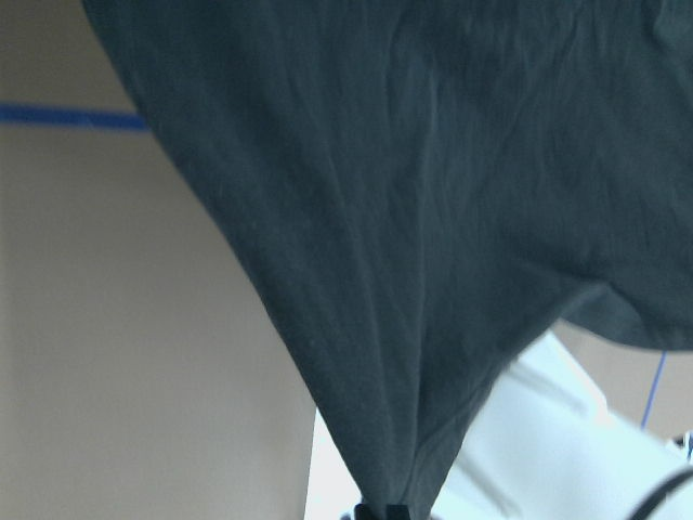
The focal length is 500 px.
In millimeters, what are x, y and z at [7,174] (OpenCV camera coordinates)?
(-183, -47, 270)

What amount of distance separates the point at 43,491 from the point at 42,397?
0.073 metres

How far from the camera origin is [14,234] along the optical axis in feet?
0.926

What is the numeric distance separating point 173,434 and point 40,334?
0.121m

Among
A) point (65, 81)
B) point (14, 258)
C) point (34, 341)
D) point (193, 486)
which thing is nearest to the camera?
point (65, 81)

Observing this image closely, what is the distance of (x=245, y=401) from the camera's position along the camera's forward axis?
0.390m

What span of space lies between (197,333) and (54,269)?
0.325ft

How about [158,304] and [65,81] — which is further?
[158,304]

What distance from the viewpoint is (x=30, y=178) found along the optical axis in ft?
0.905

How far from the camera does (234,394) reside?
384 mm

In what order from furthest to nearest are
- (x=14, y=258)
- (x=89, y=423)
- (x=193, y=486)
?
(x=193, y=486), (x=89, y=423), (x=14, y=258)

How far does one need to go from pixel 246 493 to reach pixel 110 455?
0.391 ft

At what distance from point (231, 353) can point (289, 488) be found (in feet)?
0.496

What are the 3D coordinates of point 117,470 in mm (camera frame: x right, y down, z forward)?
(-165, 149, 361)

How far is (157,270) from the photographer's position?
32.6 centimetres

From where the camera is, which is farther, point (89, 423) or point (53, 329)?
point (89, 423)

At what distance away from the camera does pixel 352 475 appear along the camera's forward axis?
169 millimetres

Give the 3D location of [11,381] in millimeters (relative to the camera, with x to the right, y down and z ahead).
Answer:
(-207, 73, 309)

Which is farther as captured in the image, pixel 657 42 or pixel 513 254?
pixel 657 42

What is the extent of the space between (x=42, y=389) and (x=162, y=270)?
0.106 meters

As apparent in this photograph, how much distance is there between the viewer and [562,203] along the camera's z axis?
36.5 cm

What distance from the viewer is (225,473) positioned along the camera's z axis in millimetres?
404

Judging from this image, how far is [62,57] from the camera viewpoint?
261 mm
